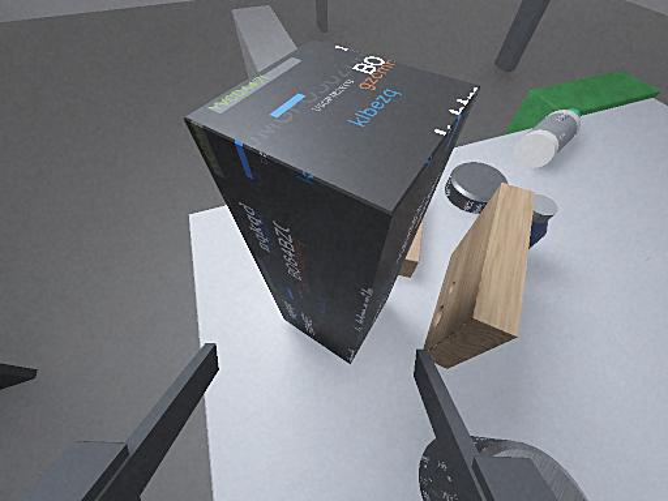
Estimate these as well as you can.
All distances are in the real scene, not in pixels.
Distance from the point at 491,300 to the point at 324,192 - 16.6 centimeters
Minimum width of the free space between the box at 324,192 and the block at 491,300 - 5.7 centimeters
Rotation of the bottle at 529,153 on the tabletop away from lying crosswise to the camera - 42°
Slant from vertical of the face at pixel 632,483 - 90°
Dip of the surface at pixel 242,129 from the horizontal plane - 0°
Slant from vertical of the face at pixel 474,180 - 90°
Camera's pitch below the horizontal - 58°
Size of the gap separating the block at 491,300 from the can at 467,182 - 8.4 centimeters
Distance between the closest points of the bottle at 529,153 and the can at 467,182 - 8.8 centimeters
